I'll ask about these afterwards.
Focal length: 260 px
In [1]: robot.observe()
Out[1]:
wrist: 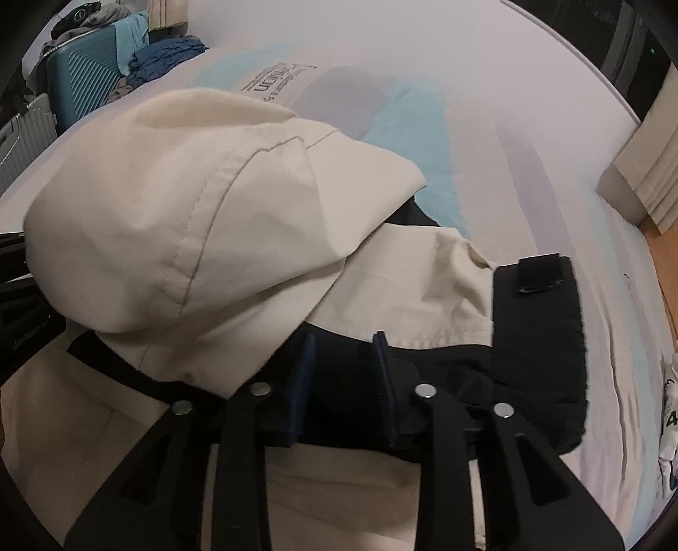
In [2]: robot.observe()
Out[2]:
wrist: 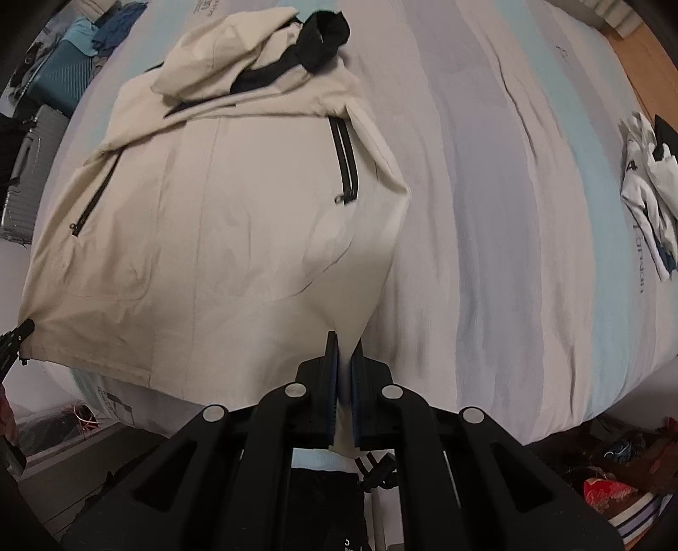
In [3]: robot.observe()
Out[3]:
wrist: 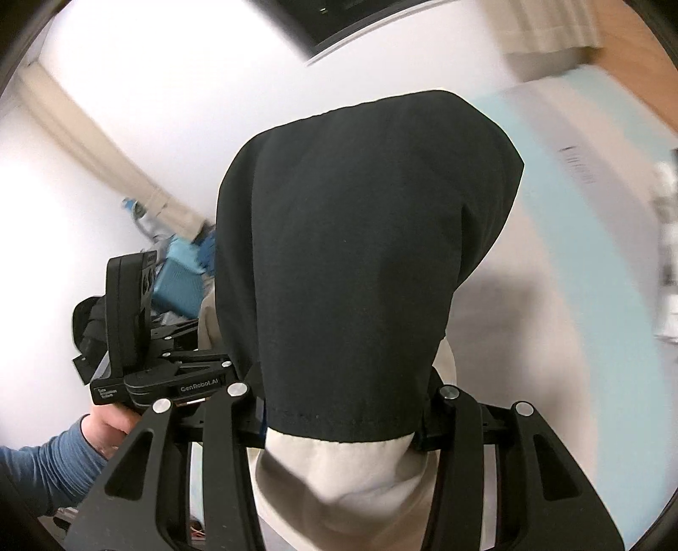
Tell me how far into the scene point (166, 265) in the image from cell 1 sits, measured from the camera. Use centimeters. Roughly 6.5 centimeters
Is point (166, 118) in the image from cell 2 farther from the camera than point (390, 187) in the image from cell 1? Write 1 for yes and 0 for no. 1
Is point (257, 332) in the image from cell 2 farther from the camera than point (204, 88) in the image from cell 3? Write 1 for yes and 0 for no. 0
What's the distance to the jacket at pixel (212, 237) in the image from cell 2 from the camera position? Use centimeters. Roughly 27.4 centimeters
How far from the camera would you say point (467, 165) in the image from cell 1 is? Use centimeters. Roughly 37.6 centimeters
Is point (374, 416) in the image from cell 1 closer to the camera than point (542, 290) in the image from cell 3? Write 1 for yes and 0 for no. 1
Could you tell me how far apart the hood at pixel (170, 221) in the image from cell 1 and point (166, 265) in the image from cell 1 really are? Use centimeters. Roughly 1.3 centimeters
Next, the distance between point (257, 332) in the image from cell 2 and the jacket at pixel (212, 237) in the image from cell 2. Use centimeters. Roughly 12.1 centimeters
